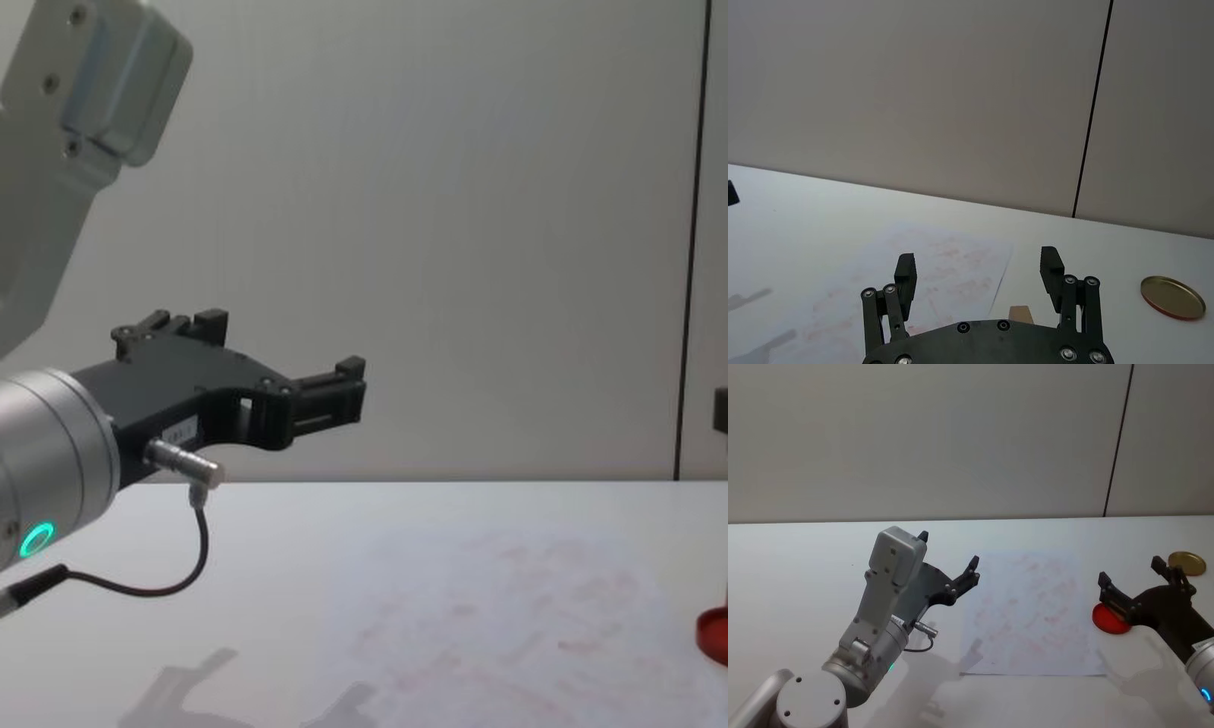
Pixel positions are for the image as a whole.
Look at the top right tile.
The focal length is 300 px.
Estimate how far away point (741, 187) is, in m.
0.60
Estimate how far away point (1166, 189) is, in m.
0.47
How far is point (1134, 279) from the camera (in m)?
0.39
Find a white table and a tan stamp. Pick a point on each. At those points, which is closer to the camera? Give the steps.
White table: pixel (797, 212), depth ≈ 52.1 cm
Tan stamp: pixel (1021, 313), depth ≈ 28.7 cm
Compare the depths: 28.7 < 52.1
Closer: tan stamp
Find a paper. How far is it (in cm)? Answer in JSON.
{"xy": [947, 250], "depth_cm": 43.7}
